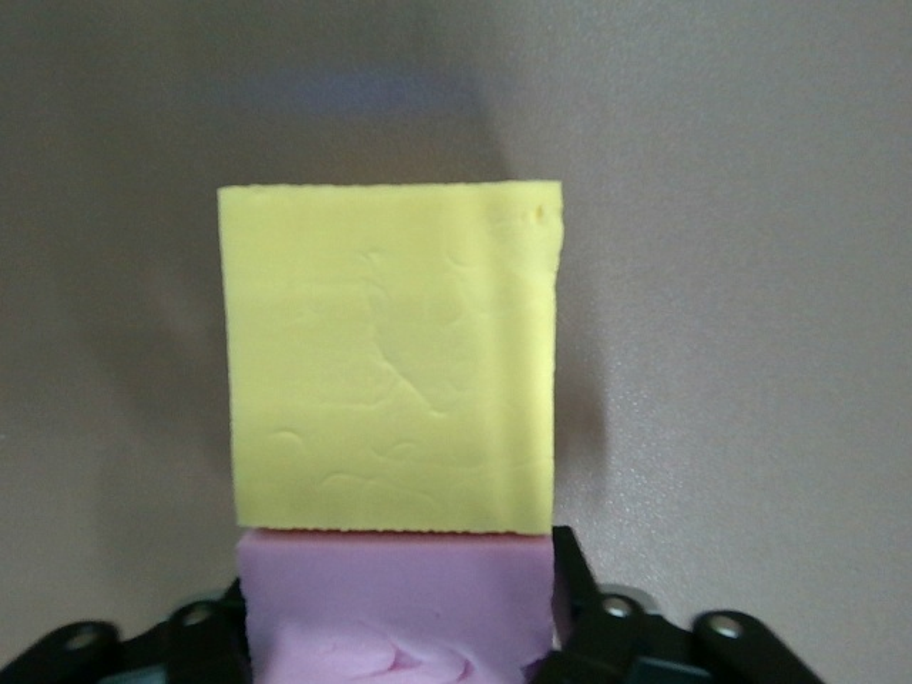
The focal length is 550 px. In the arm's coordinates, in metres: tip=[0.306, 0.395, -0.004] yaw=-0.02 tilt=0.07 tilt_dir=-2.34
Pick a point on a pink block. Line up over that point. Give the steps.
Pink block: pixel (392, 606)
Going straight down, the gripper lands at: (424, 536)
Offset right in the image: about 0.001 m
Offset up in the image: about 0.018 m, after correcting for the viewing angle (in raw pixels, the point is below the landing spot)
Image right, in the arm's axes = (cos(yaw), sin(yaw)) = (cos(-0.02), sin(-0.02)) = (1.000, -0.020)
Image up, in the arm's axes = (-sin(yaw), cos(yaw)) = (0.020, 1.000)
Move = offset right * image right + offset up * image up = 0.001 * (1.000, -0.020) + 0.018 * (0.020, 1.000) = (0.001, 0.018) m
Target = tip + move = (0.306, 0.395) + (0.001, 0.018) = (0.307, 0.413) m
Distance to move = sqrt(0.001^2 + 0.018^2) = 0.018 m
Lined up before moving (within 0.02 m)? 0.018 < 0.02, so yes
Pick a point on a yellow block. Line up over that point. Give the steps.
Yellow block: pixel (389, 356)
Going straight down, the gripper lands at: (424, 536)
Offset right in the image: about 0.001 m
Offset up in the image: about 0.067 m
Image right, in the arm's axes = (cos(yaw), sin(yaw)) = (cos(-0.02), sin(-0.02)) = (1.000, -0.020)
Image up, in the arm's axes = (-sin(yaw), cos(yaw)) = (0.020, 1.000)
Move = offset right * image right + offset up * image up = 0.001 * (1.000, -0.020) + 0.067 * (0.020, 1.000) = (0.002, 0.067) m
Target = tip + move = (0.306, 0.395) + (0.002, 0.067) = (0.308, 0.462) m
Distance to move = sqrt(0.002^2 + 0.067^2) = 0.067 m
Lined up before moving (within 0.02 m)? 0.067 >= 0.02, so no
